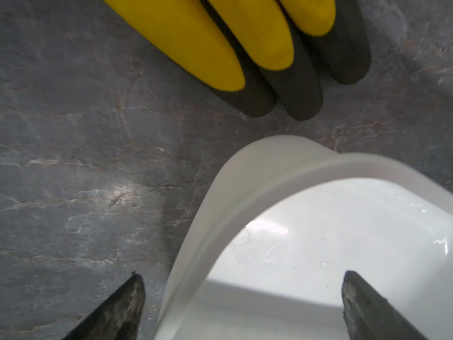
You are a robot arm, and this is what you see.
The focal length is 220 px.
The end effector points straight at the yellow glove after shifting 0.006 m to the left and 0.096 m up.
